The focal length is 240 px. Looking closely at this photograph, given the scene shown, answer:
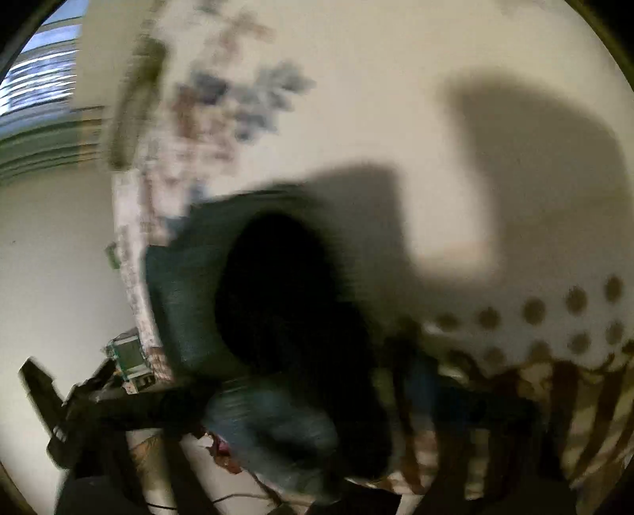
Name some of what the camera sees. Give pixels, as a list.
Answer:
- jeans [186, 285]

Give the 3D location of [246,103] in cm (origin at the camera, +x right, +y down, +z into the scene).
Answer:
(-5.0, -11.7, 14.0)

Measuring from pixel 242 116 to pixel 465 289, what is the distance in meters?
0.175

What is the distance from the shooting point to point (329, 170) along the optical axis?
4.44 inches

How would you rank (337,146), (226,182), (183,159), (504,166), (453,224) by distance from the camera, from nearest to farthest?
(504,166), (453,224), (337,146), (226,182), (183,159)

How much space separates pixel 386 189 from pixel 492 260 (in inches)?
2.10

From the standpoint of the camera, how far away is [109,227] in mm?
1498

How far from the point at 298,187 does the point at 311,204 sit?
0.50 inches

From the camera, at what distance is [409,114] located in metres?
0.081

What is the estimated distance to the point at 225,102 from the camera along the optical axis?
156 mm

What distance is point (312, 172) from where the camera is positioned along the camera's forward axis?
11.9 centimetres

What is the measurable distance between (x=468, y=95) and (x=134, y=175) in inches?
24.14

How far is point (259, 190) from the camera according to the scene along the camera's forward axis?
14.8 centimetres

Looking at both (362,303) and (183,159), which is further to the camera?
(183,159)

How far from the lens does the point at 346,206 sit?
0.368ft

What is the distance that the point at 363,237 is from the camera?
110 mm

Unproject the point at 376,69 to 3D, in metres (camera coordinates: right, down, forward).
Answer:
(0.028, -0.092, 0.082)

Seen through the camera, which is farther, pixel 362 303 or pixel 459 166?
pixel 362 303
